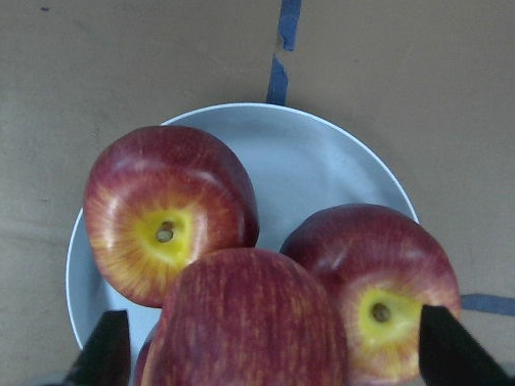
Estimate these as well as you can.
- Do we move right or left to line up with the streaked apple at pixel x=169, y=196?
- left
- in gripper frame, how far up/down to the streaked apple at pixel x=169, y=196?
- up: 38 millimeters
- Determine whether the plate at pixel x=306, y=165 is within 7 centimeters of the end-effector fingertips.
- no
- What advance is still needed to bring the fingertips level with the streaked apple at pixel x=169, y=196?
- 23 millimeters
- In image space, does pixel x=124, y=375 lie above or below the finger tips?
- below
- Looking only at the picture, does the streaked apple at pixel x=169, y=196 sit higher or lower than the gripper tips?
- higher
